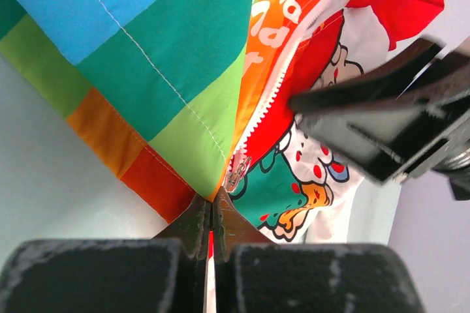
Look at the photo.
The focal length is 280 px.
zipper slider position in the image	(236,175)
